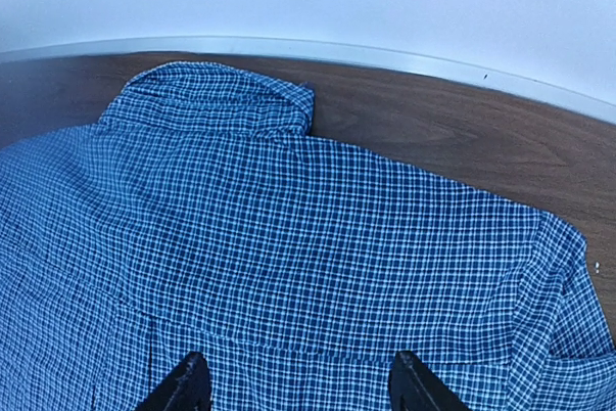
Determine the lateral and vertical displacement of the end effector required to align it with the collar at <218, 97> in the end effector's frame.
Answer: Left: 2.5 inches, then up: 1.8 inches
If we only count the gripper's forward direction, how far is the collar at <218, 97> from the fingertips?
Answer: 8.5 inches
